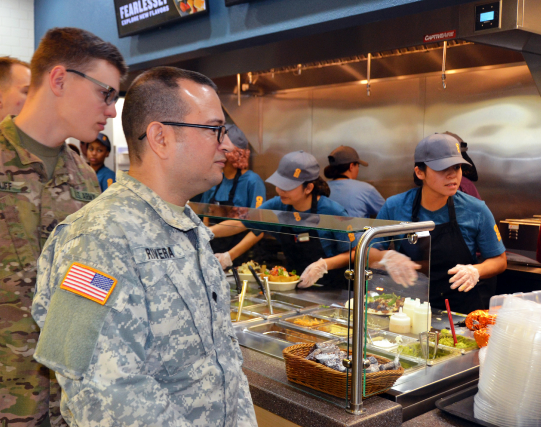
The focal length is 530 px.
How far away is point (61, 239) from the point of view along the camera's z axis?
1137 mm

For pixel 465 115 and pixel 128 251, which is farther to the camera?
pixel 465 115

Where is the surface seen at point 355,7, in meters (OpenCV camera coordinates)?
(0.46, -1.12, 2.88)

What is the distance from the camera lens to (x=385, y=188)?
4777mm

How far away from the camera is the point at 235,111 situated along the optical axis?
533 centimetres

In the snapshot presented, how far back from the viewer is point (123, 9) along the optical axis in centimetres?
427

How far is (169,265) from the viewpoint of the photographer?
3.70 feet

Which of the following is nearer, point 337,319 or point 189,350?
point 189,350

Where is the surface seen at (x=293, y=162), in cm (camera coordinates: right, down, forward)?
(13, -29, 307)

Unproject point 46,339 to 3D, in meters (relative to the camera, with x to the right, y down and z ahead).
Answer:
(-0.43, 0.24, 1.00)

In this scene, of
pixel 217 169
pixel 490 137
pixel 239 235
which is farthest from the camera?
pixel 490 137

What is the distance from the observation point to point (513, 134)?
158 inches

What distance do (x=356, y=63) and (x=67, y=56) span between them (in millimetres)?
3287

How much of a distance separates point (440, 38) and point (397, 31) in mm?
262

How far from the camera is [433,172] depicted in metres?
2.76

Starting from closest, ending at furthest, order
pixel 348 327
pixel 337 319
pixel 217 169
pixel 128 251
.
pixel 128 251 → pixel 217 169 → pixel 348 327 → pixel 337 319

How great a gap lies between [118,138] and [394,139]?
116 inches

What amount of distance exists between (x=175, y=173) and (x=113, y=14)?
3964 mm

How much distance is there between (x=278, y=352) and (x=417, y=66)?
9.93ft

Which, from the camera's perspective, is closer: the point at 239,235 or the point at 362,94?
the point at 239,235

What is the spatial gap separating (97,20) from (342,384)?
4328 millimetres

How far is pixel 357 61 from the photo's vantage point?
4.41 m

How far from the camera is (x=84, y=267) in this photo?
3.31 ft
